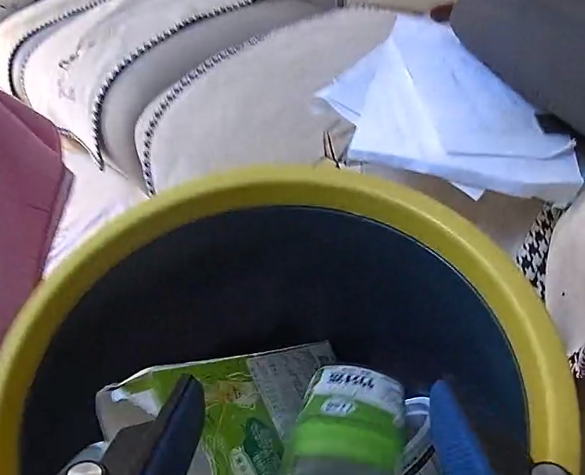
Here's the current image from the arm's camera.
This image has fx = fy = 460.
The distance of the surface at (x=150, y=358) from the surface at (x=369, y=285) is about 0.124 m.
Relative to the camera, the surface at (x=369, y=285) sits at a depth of 0.226 m.
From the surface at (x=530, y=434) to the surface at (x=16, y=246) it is 0.302 m.
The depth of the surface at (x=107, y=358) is 0.219 m.
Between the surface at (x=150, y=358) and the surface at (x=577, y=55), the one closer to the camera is the surface at (x=150, y=358).
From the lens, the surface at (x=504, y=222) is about 0.436 m away.
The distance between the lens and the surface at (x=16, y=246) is 0.267 m.
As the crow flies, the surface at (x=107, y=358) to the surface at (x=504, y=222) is 0.387 m.
